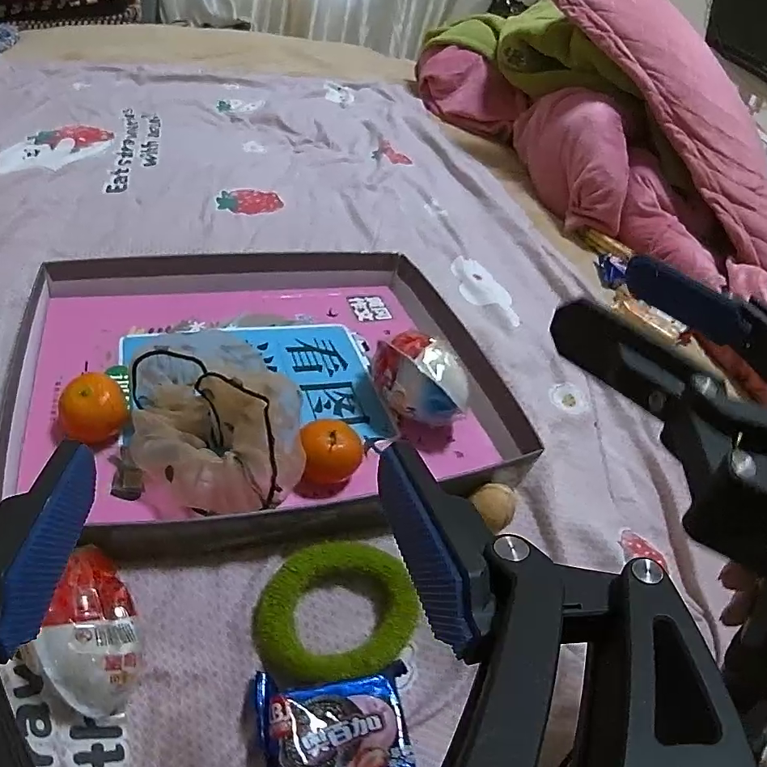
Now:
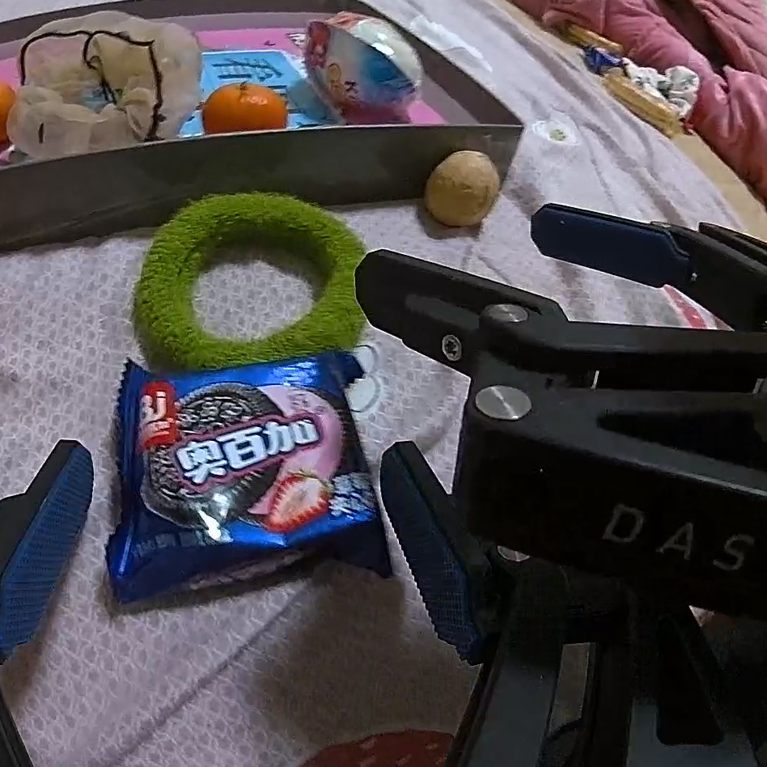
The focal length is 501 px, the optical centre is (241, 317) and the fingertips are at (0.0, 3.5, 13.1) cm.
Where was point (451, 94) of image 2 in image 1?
[487, 397]
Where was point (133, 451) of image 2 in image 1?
[269, 735]
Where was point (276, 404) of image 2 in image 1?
[357, 706]
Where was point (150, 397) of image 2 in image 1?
[280, 705]
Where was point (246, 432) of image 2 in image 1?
[340, 724]
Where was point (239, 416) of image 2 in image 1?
[336, 715]
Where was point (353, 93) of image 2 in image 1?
[411, 415]
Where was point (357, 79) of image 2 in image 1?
[417, 407]
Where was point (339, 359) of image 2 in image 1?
[394, 671]
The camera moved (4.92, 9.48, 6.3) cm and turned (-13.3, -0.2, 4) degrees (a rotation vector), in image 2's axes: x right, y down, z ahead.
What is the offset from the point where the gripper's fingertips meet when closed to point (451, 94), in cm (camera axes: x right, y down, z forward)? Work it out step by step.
Match in image 1: (487, 397)
Lens distortion: too large to triangulate
Depth by eye ≈ 24.3 cm
Right of the camera ≈ 11.8 cm
Down from the camera ≈ -12.5 cm
From the fingertips = (right, down, depth) - fingertips = (11.8, -12.5, 24.3) - (0.0, 3.5, 13.1) = (11.8, -16.0, 11.2) cm
Is that point where the fingertips would close? no
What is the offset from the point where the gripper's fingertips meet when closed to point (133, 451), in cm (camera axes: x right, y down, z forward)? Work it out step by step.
Match in image 1: (269, 735)
Lens distortion: too large to triangulate
Depth by eye ≈ 11.9 cm
Right of the camera ≈ -2.7 cm
Down from the camera ≈ 3.3 cm
From the fingertips = (right, down, depth) - fingertips = (-2.7, 3.3, 11.9) - (0.0, 3.5, 13.1) = (-2.7, -0.2, -1.2) cm
Is that point where the fingertips would close? maybe
